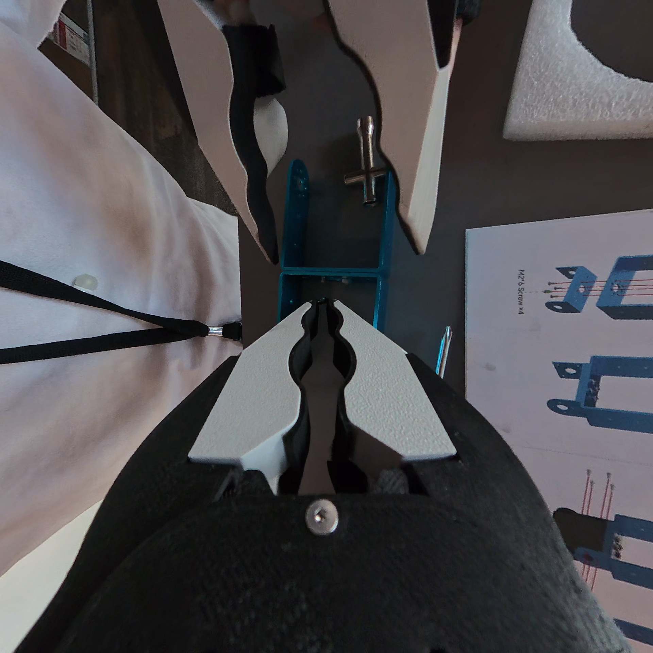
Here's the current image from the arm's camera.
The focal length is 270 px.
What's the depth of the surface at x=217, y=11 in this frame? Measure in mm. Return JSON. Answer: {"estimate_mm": 93}
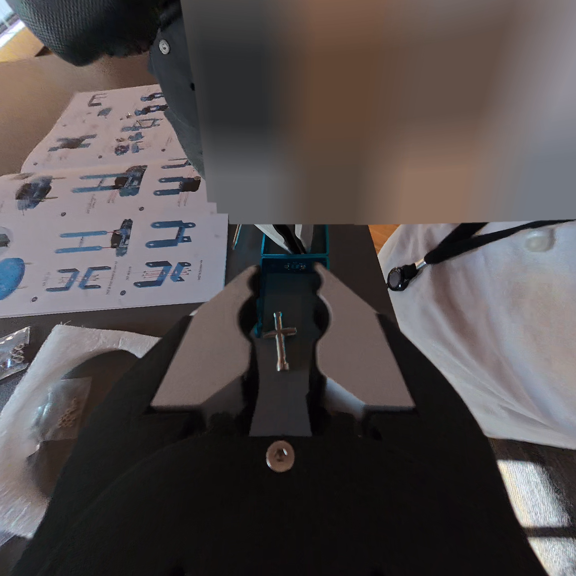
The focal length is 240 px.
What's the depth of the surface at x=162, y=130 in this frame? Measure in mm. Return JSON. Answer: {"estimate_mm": 341}
